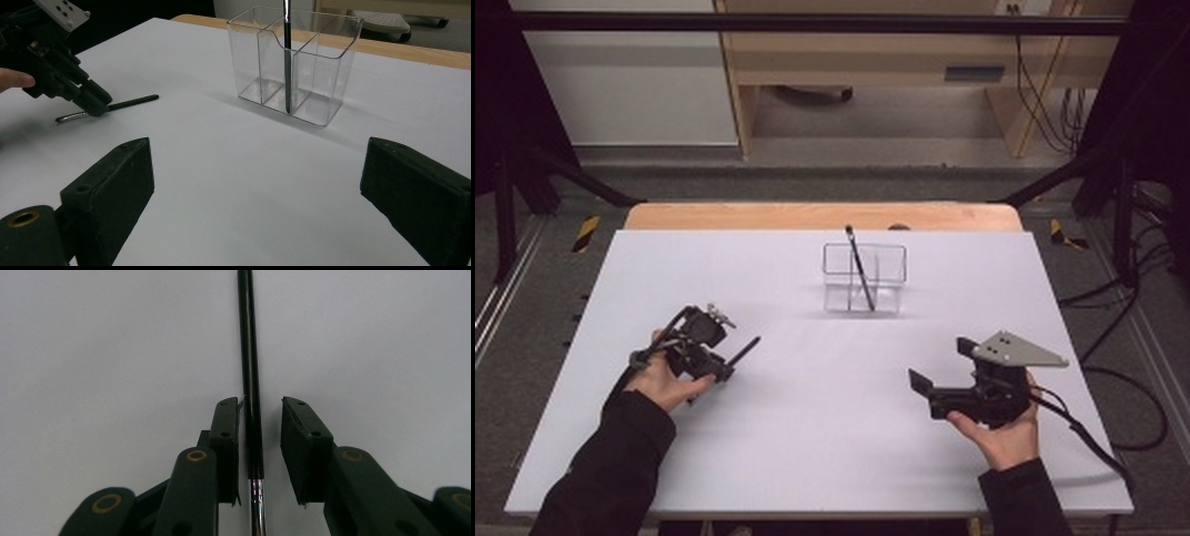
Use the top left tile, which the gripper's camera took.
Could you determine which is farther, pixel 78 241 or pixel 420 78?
pixel 420 78

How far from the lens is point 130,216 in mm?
77

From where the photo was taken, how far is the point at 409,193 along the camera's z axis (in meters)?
0.08

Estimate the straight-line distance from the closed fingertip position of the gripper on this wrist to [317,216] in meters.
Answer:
0.12

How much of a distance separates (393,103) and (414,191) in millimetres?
258

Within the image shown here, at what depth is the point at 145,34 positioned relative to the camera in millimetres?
551

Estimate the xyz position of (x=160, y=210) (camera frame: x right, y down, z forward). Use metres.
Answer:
(-0.069, 0.072, 0.222)

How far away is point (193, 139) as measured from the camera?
285mm

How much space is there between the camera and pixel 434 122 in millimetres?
258

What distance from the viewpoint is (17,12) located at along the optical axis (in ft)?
0.79

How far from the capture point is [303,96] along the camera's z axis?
26.0cm

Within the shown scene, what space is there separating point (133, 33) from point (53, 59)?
30.8 centimetres

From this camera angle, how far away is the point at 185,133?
29.3 cm

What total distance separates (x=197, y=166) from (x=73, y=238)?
0.19 m

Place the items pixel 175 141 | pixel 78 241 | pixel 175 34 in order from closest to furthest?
pixel 78 241
pixel 175 141
pixel 175 34

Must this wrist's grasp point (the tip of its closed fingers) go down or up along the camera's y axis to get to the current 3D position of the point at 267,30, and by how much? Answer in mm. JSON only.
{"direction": "up", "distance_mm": 107}

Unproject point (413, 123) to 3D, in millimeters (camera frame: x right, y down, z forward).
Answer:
(194, -10, 260)

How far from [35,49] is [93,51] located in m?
0.28

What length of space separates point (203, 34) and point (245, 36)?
0.28 m

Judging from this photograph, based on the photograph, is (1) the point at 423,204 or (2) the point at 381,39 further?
(2) the point at 381,39

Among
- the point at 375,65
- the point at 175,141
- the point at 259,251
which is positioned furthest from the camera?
the point at 375,65

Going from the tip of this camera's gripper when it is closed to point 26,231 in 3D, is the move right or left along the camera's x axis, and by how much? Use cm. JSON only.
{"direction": "left", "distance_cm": 5.5}

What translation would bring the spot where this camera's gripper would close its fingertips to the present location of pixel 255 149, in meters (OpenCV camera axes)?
(0.014, 0.011, 0.150)

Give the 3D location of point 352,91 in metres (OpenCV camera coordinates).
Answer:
(0.153, -0.054, 0.314)

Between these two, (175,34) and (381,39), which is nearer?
(175,34)

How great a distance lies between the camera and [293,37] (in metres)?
0.28

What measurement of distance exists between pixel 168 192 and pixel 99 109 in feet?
0.59
